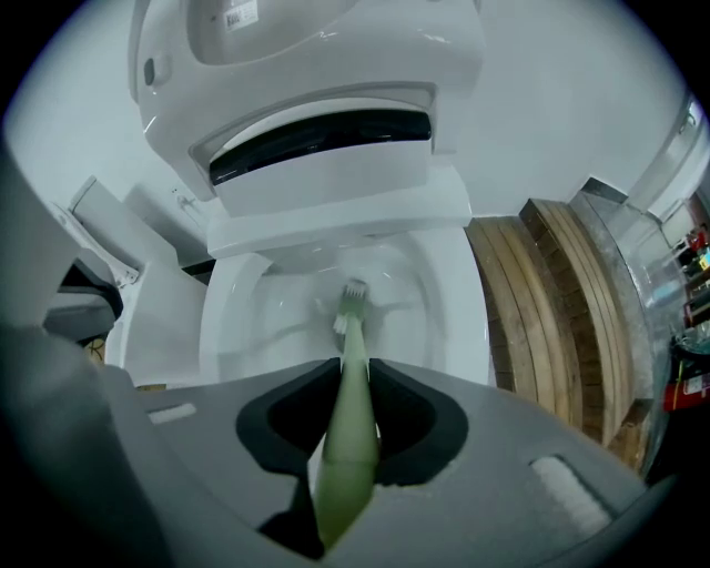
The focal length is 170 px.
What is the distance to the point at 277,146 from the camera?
15.3 cm

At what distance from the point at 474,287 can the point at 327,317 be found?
0.967 feet

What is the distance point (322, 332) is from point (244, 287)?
19.2 cm

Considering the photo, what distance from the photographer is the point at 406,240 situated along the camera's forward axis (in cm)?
22.4

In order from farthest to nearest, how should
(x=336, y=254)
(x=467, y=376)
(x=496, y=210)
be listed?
(x=496, y=210) → (x=336, y=254) → (x=467, y=376)

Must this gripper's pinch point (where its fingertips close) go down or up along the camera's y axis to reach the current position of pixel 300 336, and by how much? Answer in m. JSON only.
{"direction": "down", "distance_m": 0.066}

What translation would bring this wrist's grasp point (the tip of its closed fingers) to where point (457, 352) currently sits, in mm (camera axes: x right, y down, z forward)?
(112, 21, 42)

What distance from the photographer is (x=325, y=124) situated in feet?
0.477

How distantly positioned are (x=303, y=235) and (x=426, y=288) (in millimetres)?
176

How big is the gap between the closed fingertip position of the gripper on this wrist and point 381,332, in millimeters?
238

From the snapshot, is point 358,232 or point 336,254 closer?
point 358,232

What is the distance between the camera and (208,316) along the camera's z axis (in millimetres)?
206

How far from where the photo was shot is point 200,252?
635mm

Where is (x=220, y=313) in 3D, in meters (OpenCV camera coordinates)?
(-0.197, 0.049, 0.205)

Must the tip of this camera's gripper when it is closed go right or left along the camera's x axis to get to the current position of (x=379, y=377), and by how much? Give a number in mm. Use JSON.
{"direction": "right", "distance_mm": 22}

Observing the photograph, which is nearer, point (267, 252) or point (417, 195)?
point (417, 195)

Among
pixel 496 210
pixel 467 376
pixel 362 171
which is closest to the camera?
pixel 467 376

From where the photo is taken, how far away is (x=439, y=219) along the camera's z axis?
19.6 centimetres

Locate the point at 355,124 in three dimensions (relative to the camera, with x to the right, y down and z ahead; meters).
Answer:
(0.001, -0.170, 0.145)

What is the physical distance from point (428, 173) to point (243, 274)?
0.301 m

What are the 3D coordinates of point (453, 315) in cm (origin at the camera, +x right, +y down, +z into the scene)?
(10.6, 3.8, 16.5)

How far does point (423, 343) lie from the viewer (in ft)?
0.782

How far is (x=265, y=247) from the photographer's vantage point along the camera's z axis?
0.755 ft

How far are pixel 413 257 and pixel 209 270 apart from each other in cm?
105.3

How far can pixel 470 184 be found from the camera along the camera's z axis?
44.4 centimetres

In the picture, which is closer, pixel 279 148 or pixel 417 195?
pixel 279 148

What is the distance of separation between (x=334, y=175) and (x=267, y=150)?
0.284ft
